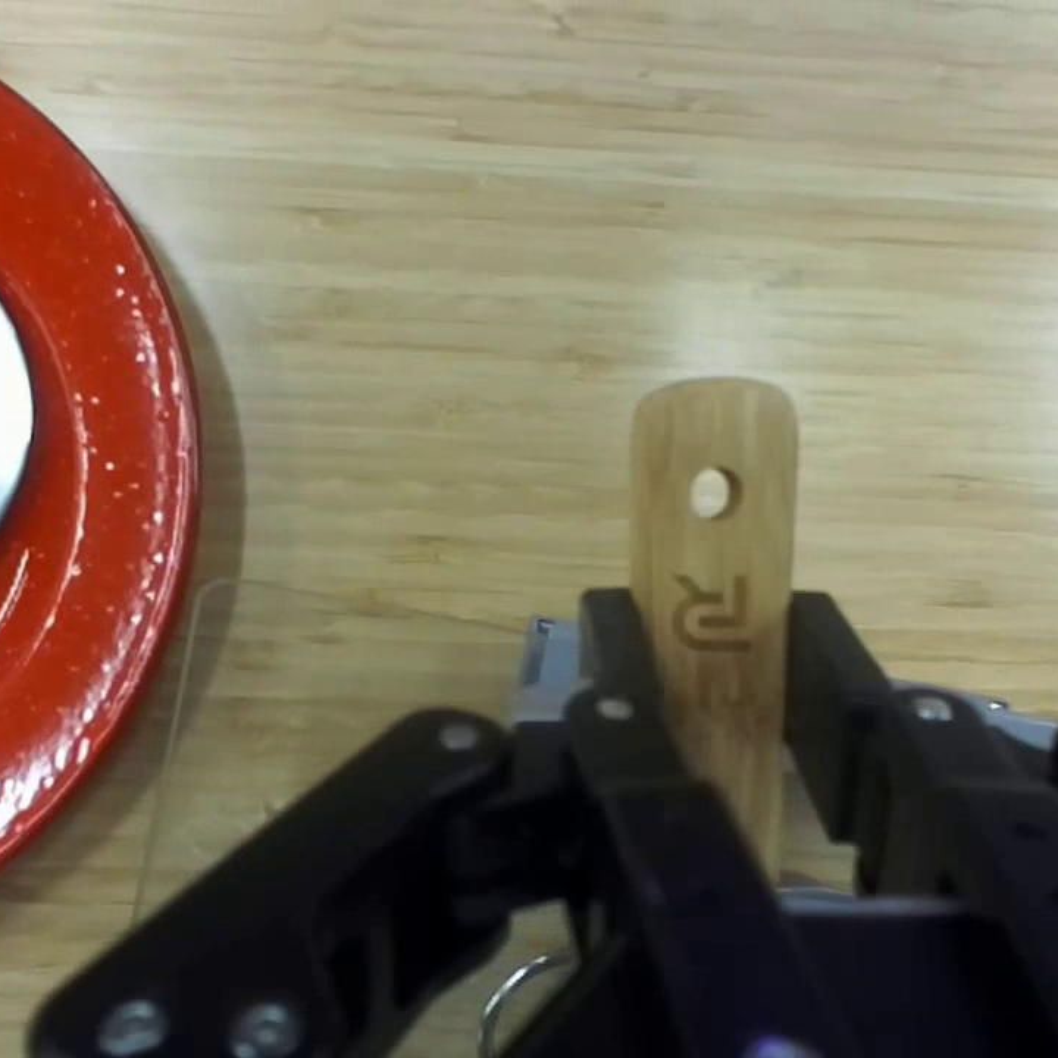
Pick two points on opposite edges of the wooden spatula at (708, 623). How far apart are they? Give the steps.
Real size ~ 2.1 cm
Endpoints: (643, 621), (784, 627)
Apparent size = sqrt((784 - 643)**2 + (627 - 621)**2) = 141 px
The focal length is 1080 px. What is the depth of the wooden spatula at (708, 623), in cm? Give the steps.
Depth = focal length * real size / apparent size = 1080 * 2.1 / 141 = 16.1 cm
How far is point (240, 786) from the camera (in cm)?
29.3
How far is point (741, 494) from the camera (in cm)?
15.6
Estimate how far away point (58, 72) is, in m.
0.308
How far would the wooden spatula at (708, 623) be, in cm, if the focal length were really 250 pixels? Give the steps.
Depth = focal length * real size / apparent size = 250 * 2.1 / 141 = 3.7 cm
